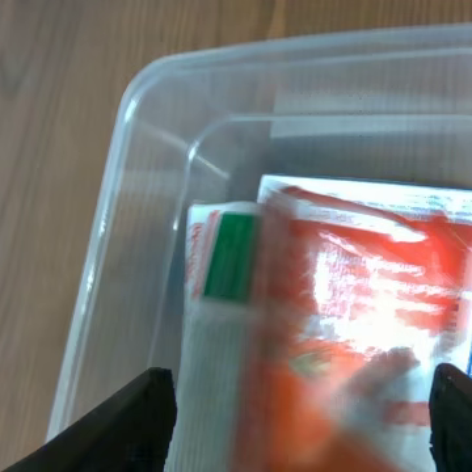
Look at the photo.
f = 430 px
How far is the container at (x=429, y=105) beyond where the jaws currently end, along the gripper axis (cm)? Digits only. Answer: 14.2
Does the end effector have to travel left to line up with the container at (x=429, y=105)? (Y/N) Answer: N
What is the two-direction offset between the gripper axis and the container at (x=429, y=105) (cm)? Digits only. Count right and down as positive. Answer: 6.7, -3.9
